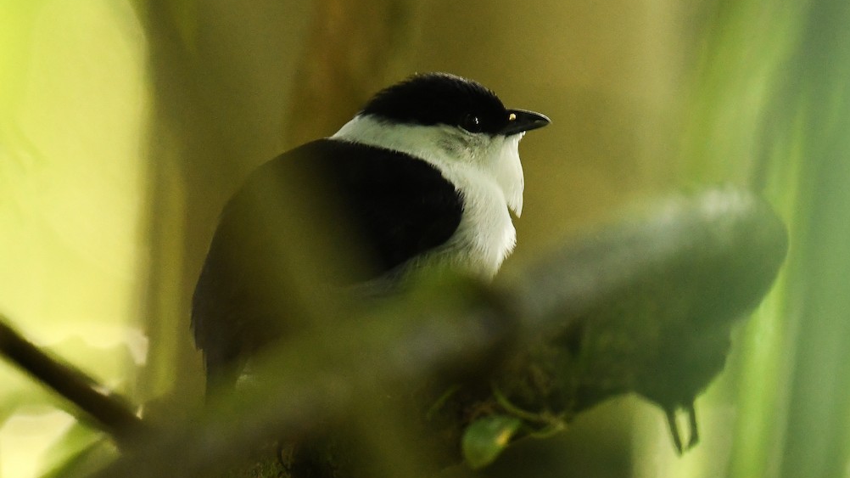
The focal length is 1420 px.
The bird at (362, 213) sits 251mm from the camera.
